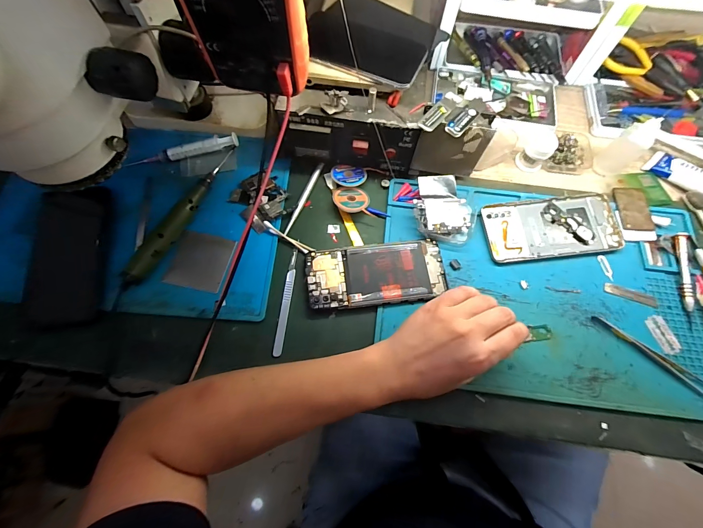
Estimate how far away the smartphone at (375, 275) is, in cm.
37.1
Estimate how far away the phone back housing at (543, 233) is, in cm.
39.8
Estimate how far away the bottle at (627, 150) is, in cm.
41.4
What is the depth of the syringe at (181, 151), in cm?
41.9
